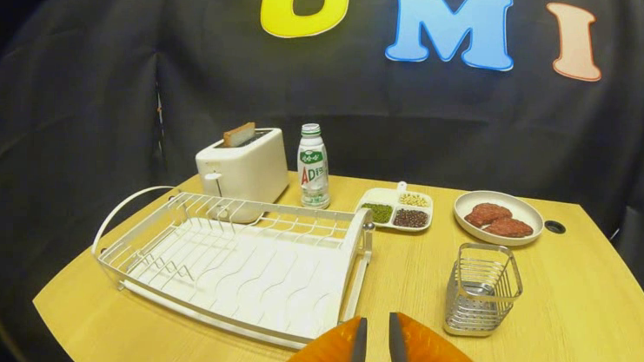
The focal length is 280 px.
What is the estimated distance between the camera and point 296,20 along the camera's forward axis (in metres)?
0.69

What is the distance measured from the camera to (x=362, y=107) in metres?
0.74

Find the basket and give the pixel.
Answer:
[482,288]

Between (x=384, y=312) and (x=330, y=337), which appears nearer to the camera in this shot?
(x=330, y=337)

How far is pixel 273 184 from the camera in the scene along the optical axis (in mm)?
613

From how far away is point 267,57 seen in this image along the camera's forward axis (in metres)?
0.75

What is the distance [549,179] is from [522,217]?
28.2cm

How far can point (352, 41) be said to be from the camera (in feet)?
2.22

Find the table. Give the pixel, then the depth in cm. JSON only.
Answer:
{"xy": [600, 335], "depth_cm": 18.5}

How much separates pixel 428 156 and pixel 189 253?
0.64m

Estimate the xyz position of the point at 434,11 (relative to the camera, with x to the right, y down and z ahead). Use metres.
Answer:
(0.256, -0.524, 0.580)

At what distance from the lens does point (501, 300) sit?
220mm

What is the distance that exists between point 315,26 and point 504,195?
70.9 centimetres

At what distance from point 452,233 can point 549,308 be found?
0.24 metres

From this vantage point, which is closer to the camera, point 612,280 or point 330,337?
point 330,337

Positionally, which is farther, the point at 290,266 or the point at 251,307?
the point at 290,266

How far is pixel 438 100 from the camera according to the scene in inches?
26.49

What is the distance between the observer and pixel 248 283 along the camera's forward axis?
0.38m

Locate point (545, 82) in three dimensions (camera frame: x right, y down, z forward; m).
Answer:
(0.572, -0.331, 0.549)
